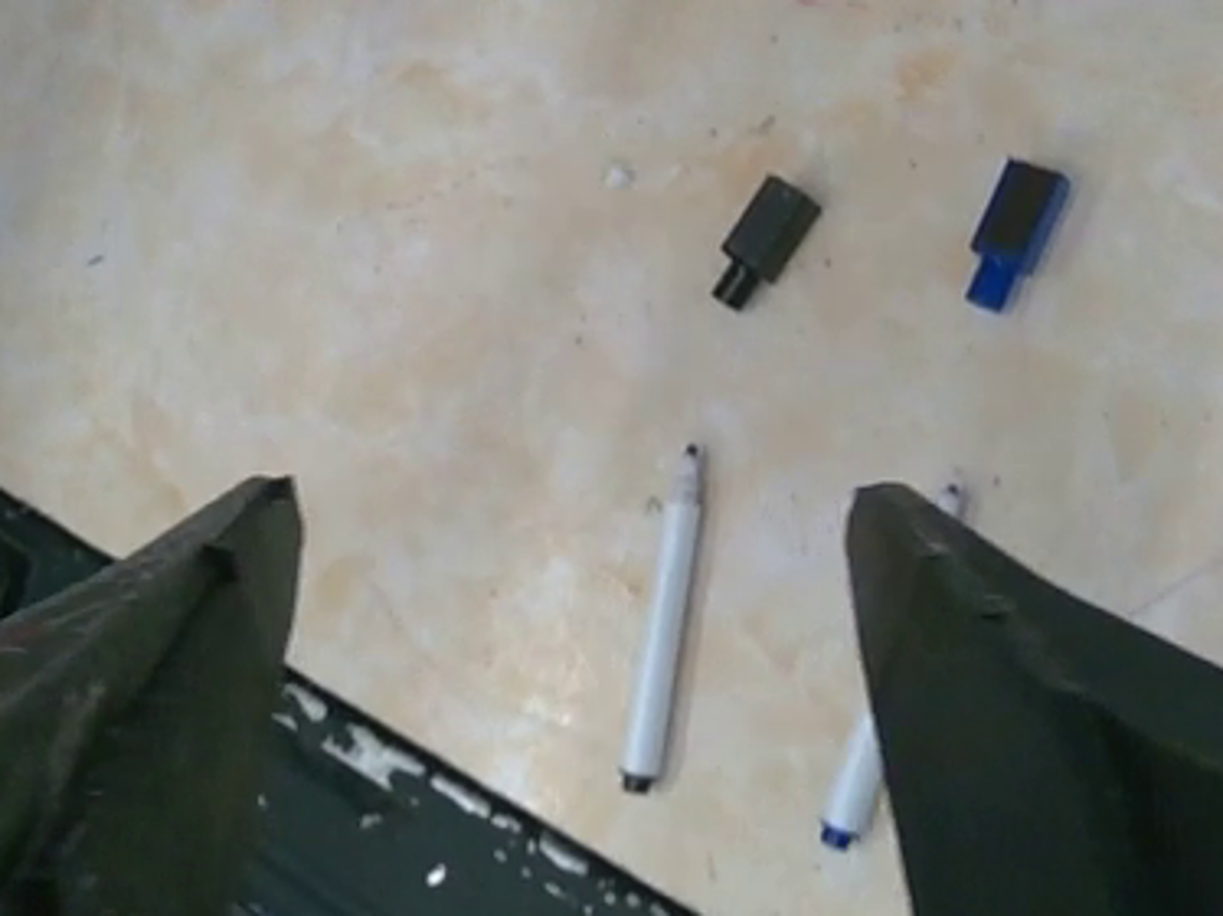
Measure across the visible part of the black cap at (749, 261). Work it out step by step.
Actual size ≈ 3.3 cm
Edges: (723, 304), (797, 188)
Apparent size = √((797 - 723)² + (304 - 188)²) = 138 px
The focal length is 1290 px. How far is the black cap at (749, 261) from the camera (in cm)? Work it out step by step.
Distance = focal length × actual size / apparent size = 1290 × 3.3 / 138 = 30.8 cm
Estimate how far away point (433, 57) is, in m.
0.390
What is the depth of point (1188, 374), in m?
0.271
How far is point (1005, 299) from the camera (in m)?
0.288
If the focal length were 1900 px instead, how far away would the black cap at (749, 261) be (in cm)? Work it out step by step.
Distance = focal length × actual size / apparent size = 1900 × 3.3 / 138 = 45.4 cm
